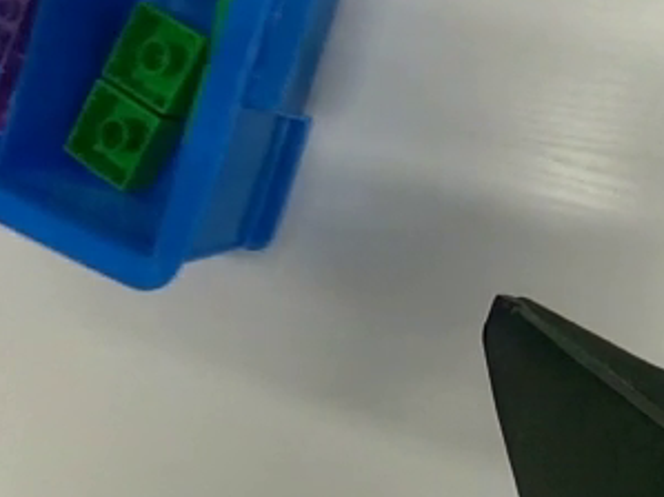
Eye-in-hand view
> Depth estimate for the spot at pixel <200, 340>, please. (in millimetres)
Around 347 mm.
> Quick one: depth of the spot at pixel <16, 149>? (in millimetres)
Its depth is about 309 mm.
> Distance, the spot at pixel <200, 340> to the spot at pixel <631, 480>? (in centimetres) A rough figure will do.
Straight line: 26 cm.
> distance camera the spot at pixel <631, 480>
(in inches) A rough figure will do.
Around 4 in.
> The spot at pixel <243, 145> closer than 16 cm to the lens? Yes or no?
No.
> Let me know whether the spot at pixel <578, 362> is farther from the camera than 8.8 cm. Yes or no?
Yes.
